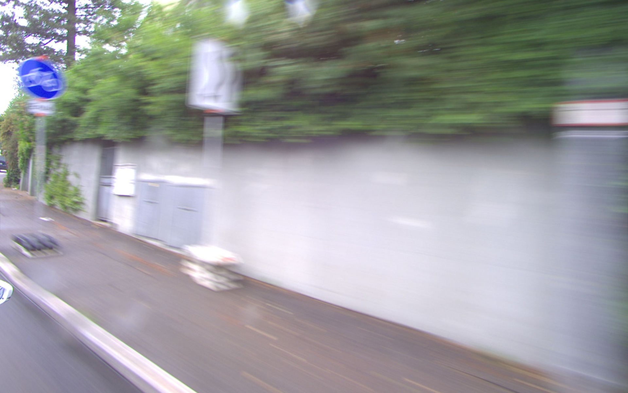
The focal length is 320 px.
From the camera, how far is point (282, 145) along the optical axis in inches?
197

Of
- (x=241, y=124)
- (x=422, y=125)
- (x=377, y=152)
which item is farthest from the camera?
(x=241, y=124)

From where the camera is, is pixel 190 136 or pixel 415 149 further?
pixel 190 136

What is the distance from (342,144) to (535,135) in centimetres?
218

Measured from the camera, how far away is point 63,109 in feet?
30.7

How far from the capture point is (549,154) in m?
3.14

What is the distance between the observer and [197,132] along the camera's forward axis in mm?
5638

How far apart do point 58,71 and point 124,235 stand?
3.60 metres

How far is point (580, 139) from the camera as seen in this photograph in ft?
9.96

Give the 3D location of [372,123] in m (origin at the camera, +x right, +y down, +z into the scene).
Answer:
(0.71, -0.97, 3.97)

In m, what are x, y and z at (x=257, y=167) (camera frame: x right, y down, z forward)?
(-0.94, -0.59, 5.25)

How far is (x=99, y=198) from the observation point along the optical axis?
8.94 meters

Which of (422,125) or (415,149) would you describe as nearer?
(422,125)

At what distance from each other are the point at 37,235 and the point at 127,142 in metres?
2.55

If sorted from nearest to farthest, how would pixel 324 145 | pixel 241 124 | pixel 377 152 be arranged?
pixel 377 152
pixel 324 145
pixel 241 124

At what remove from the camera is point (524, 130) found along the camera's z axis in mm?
3292

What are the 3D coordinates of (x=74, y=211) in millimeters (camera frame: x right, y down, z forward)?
(-7242, 173, 9705)

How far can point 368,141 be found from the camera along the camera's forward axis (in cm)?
421

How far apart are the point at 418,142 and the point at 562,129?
1.34 m

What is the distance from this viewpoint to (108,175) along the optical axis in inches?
349

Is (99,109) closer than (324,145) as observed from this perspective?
No

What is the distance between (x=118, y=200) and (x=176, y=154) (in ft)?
8.72

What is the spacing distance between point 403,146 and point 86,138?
951 centimetres
